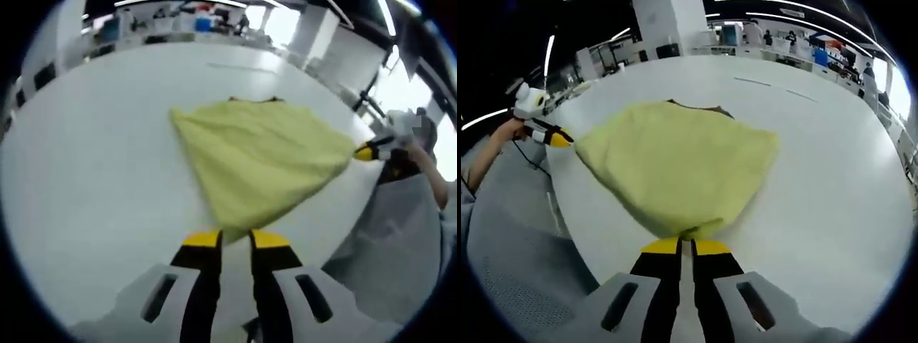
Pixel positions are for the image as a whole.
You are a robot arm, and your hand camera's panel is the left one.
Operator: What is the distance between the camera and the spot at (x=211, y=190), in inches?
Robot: about 6.4 inches
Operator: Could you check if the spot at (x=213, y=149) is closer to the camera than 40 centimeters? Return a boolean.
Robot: true
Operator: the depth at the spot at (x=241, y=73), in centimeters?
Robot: about 42.8 centimeters
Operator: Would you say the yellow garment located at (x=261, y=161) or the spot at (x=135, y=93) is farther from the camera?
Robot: the spot at (x=135, y=93)
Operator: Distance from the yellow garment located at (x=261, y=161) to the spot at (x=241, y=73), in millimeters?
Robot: about 367 millimeters
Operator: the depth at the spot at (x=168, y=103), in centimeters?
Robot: about 24.8 centimeters
